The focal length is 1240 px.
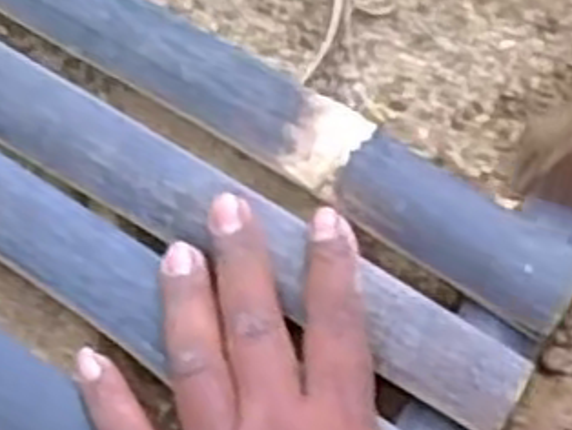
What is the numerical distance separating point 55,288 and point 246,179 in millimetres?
84

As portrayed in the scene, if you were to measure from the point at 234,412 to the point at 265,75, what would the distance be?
13.5 centimetres

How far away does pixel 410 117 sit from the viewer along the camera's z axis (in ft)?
1.652

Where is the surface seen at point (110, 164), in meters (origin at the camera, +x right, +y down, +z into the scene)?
(-0.067, -0.019, 0.470)

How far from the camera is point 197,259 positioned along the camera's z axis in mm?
453

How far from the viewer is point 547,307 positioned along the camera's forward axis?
1.528 ft

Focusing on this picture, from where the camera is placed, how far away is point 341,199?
47.1cm

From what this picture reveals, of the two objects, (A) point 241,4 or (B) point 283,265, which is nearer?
(B) point 283,265

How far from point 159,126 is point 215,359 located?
102 millimetres

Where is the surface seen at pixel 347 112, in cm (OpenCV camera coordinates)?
(2.3, -4.0, 48.3)

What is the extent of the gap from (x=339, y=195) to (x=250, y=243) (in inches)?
1.66

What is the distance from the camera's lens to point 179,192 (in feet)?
1.534

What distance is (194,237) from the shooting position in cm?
46.4

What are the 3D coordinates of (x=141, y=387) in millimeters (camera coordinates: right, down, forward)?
(-53, 64, 458)

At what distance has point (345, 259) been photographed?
450mm

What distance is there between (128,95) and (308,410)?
0.147 m

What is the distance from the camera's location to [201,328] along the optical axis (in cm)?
43.7

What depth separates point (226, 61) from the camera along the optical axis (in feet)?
1.582

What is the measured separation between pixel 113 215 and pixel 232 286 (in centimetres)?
5.7
